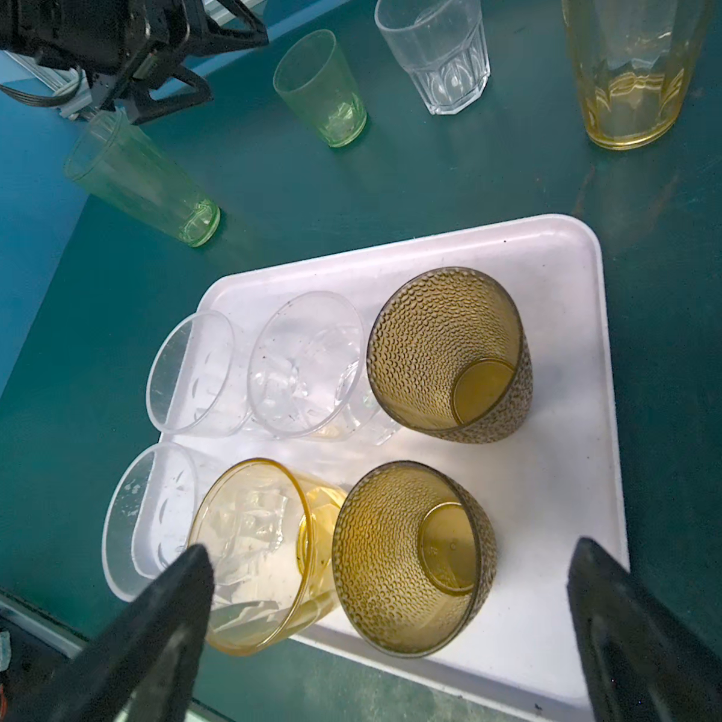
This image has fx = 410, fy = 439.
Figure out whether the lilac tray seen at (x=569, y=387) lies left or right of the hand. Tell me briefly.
I'd say right.
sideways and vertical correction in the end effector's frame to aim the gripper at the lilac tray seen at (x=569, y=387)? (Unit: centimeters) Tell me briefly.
You'd move 11.7cm right and 4.7cm down.
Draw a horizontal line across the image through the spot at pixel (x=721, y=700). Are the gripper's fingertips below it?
No.
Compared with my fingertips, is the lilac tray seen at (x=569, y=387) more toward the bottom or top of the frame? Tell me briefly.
The lilac tray seen at (x=569, y=387) is nearer the top of the frame than the fingertips.
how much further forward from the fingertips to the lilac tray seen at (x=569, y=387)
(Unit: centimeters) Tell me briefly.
It's 15.1cm.
